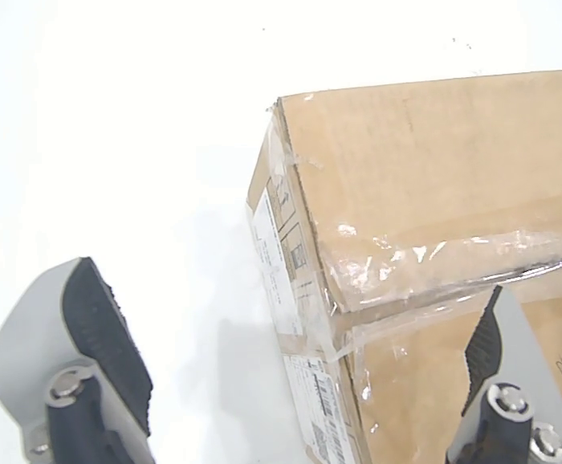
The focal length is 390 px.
How far does the closed brown cardboard box at pixel [504, 164] lie from the point of view of this shot? No need to be exact. Spell it out.
Answer: twenty-three centimetres
Checking: how far is the point at [14, 65] from my camera right now? No need to be exact. Spell it out.
Answer: thirty-five centimetres
From the camera, how far is the point at [260, 27]? No need to be exact. Spell it out.
Answer: forty centimetres
I'd like the distance from the camera to the point at [223, 406]. No need to be exact. Spell it out.
Answer: thirty-two centimetres
I wonder if the point at [535, 374] is further away from the camera than the point at [475, 225].
Answer: no
